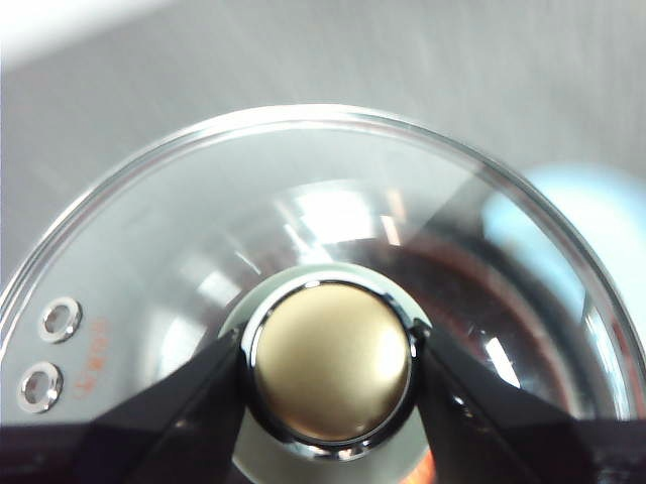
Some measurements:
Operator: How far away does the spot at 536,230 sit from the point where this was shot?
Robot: 0.166 metres
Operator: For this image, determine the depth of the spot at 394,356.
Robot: 0.106 metres
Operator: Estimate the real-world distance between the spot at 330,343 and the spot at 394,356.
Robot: 0.015 metres
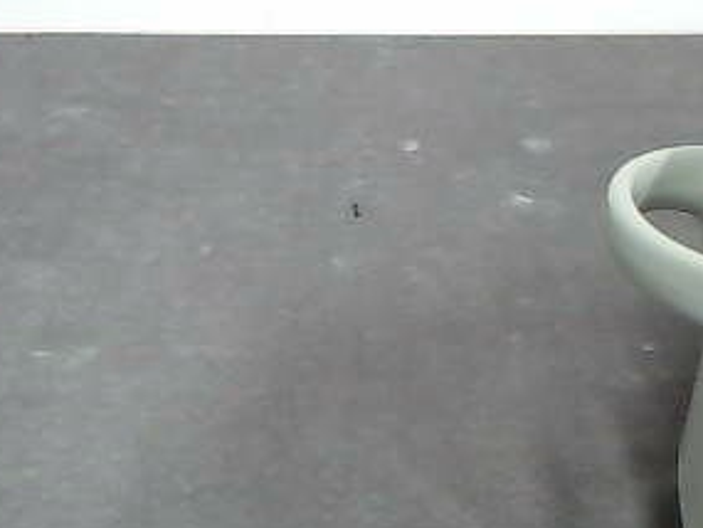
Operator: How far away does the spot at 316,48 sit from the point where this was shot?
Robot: 0.743 metres
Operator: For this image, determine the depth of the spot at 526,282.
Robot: 0.456 metres
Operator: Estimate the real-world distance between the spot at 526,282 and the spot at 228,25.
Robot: 0.395 metres
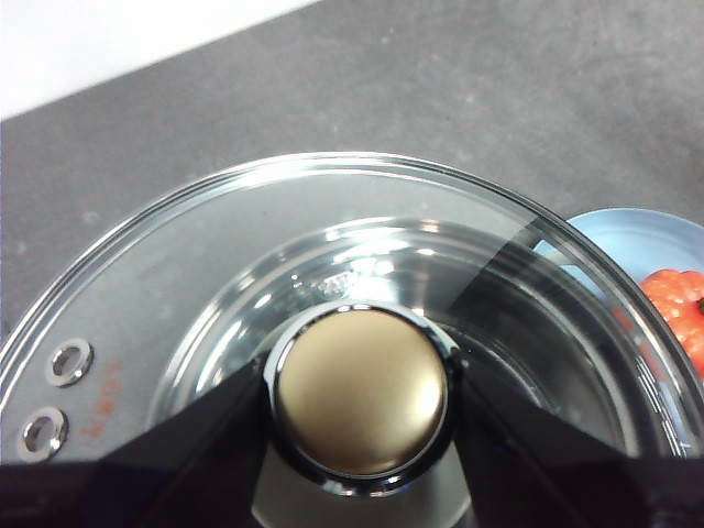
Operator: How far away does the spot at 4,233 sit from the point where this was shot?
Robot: 0.489 metres
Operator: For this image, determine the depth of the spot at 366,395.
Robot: 0.105 metres
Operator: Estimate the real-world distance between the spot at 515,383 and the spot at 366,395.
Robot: 0.078 metres
